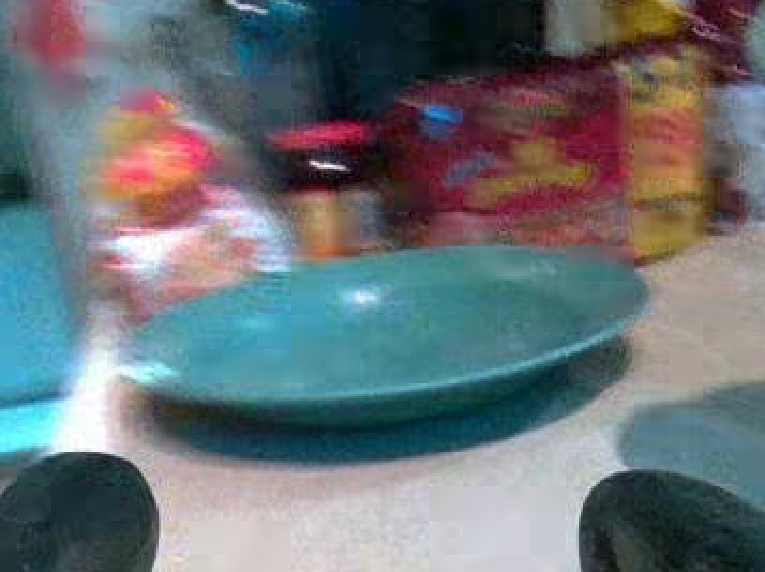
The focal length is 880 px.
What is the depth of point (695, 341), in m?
0.369
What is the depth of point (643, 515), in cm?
9.1
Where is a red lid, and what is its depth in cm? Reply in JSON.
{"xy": [337, 133], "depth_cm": 52.3}
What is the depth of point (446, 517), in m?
0.259
